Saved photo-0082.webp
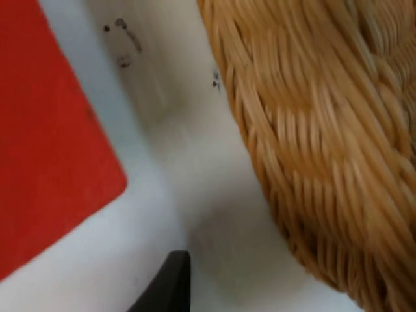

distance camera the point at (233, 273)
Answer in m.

0.16

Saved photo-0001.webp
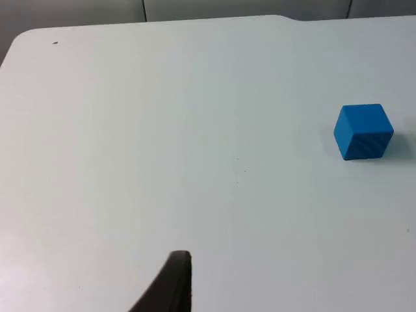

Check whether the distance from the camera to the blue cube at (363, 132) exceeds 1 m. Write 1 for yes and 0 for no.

0

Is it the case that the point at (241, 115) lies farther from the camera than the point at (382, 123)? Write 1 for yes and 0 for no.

1

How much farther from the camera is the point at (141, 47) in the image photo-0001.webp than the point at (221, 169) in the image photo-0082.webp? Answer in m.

0.55

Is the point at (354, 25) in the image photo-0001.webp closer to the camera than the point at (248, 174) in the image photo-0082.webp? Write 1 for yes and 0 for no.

0

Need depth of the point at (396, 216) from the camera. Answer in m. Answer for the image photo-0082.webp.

0.10

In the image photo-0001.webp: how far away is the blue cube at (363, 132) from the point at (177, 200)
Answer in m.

0.24

